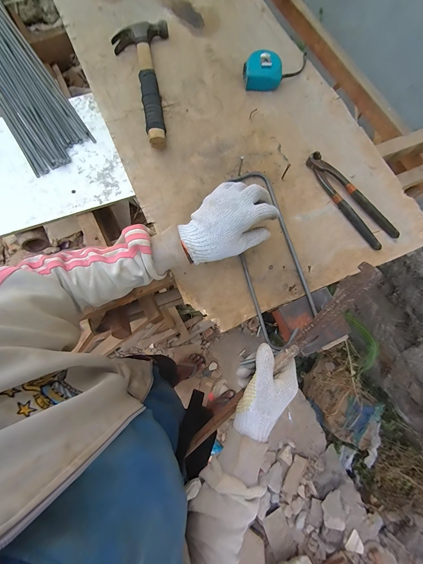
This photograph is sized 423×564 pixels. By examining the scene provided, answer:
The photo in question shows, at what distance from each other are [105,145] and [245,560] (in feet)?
5.523

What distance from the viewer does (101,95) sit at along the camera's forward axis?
520 mm

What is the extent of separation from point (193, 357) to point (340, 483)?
0.990 metres

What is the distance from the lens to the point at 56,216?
1.523 feet

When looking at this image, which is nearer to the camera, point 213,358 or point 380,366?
point 213,358

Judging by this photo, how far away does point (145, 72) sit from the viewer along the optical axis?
0.508 m

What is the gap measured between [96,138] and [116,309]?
0.379 m

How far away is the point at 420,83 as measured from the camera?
32.68 inches

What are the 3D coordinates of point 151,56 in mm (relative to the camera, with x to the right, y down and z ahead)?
(-138, -524, 550)

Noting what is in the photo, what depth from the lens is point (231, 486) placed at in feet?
1.053

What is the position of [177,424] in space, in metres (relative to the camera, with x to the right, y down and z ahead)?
(-0.072, 0.302, 0.502)

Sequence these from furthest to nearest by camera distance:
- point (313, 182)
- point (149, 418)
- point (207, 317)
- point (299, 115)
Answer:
point (299, 115) > point (313, 182) > point (207, 317) > point (149, 418)

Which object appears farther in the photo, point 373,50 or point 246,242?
point 373,50

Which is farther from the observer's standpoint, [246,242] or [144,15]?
[144,15]

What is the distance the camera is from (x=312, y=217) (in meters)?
0.467

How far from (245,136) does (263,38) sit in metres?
0.284

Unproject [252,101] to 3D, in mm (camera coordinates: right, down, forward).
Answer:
(92, -404, 531)

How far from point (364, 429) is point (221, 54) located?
6.833 feet

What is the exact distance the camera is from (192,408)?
0.592m

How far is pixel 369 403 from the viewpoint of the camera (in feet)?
5.097

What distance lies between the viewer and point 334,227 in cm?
46.1

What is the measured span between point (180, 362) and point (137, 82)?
120.5 cm

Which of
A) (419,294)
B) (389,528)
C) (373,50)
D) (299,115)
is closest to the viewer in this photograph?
(299,115)
